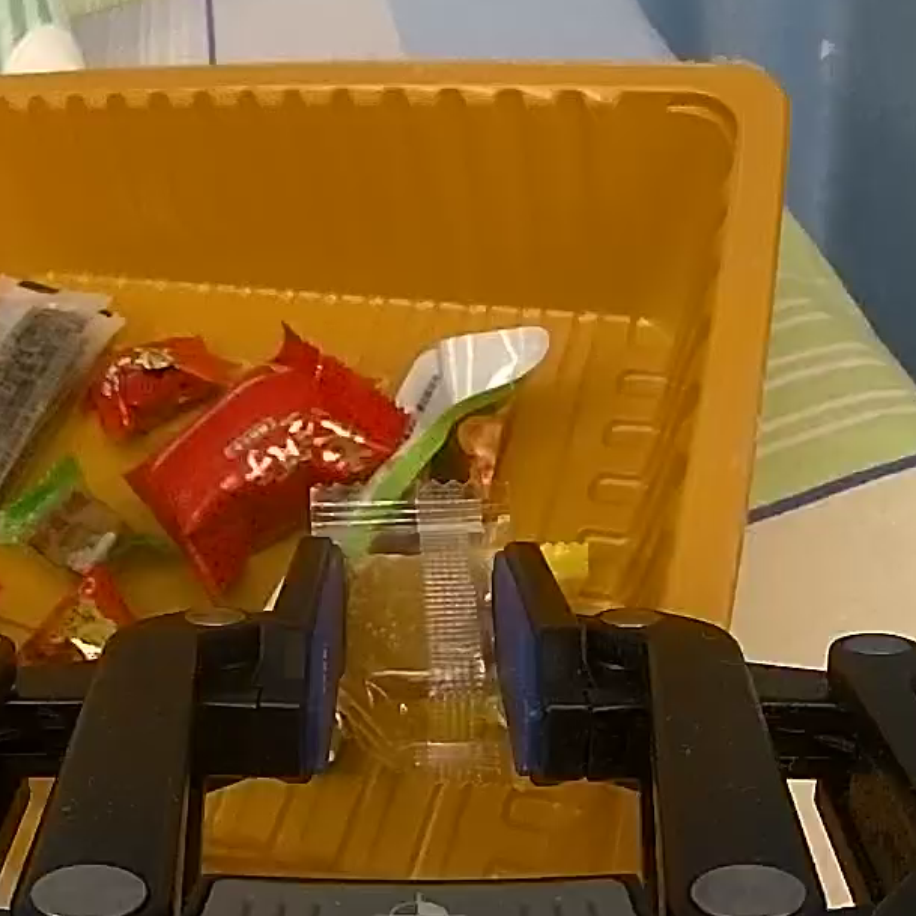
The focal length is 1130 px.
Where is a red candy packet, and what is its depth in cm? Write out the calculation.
Location: (298, 423)
Edge pixels: (175, 541), (359, 374)
Span in the image = sqrt((359 - 175)**2 + (541 - 374)**2) = 248 px
Real span ~ 5.9 cm
Distance = focal length * real span / span in the image = 1130 * 5.9 / 248 = 26.9 cm
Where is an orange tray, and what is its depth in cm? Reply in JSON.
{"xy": [382, 212], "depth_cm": 31.0}
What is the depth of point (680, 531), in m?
0.182
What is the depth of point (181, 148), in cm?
32.2
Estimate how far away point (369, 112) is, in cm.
29.4
